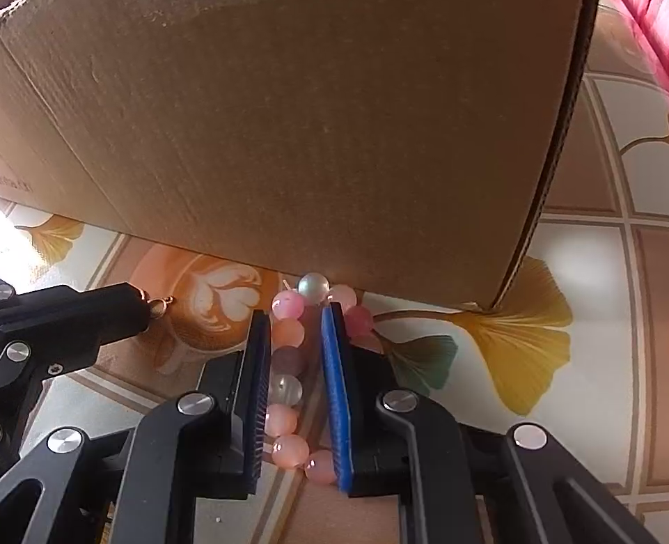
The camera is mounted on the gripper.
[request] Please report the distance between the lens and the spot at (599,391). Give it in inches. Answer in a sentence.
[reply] It's 4.2 in away.
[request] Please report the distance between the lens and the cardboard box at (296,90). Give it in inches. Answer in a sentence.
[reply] It's 3.0 in away.
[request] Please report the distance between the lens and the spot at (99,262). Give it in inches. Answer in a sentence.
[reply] It's 6.4 in away.
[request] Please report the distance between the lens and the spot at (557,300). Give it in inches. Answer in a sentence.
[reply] It's 5.0 in away.
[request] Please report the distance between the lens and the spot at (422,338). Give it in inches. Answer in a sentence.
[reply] It's 5.1 in away.
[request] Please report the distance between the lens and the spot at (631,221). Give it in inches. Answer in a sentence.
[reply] It's 5.2 in away.
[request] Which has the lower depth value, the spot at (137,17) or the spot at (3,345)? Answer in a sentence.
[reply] The spot at (137,17) is the nearer one.
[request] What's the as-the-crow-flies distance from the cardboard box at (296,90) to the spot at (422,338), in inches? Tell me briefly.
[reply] Around 3.3 in, point to point.
